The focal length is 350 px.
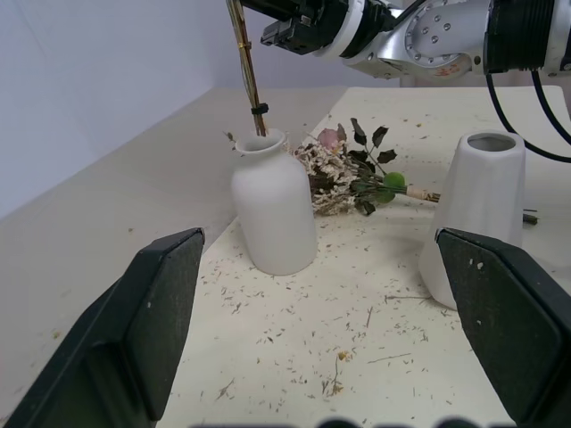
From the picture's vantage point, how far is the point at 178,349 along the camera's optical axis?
0.082 metres

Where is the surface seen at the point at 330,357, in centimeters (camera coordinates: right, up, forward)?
(3.5, -11.1, 27.7)

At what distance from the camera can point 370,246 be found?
14.56 inches

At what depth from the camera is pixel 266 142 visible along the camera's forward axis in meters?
0.311

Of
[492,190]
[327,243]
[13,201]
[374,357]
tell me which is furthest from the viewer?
[13,201]

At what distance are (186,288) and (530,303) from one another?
2.90 inches

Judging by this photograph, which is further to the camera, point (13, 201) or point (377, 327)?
point (13, 201)

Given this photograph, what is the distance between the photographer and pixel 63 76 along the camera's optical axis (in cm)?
60.1

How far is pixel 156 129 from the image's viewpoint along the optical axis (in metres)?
0.760

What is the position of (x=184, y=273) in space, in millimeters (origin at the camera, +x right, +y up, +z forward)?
(-25, -14, 86)

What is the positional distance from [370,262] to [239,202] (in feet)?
0.470

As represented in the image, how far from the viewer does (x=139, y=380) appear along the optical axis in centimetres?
6.4

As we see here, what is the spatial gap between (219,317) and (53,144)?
0.495 meters

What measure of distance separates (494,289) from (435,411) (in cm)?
20.3

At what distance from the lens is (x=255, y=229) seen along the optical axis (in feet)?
1.061

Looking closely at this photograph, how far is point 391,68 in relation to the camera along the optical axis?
302 mm

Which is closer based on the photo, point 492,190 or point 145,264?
point 145,264

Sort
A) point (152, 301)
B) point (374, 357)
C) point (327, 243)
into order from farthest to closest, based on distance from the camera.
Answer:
point (327, 243) → point (374, 357) → point (152, 301)

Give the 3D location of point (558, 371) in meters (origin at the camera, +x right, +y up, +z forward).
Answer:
(0.048, -0.027, 0.062)

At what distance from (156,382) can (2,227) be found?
60.6 cm

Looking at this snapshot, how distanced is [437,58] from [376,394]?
0.845 feet

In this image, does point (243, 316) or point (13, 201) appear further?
point (13, 201)

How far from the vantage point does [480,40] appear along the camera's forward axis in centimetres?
25.2
